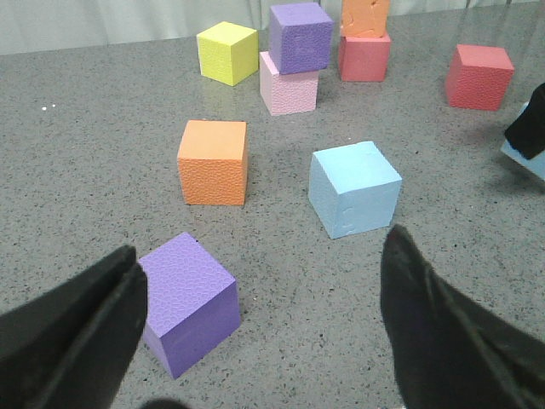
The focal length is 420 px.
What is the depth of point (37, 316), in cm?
7.2
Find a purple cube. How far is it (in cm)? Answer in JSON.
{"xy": [193, 313], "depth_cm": 26.4}
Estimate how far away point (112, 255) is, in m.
0.10
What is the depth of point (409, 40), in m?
0.71
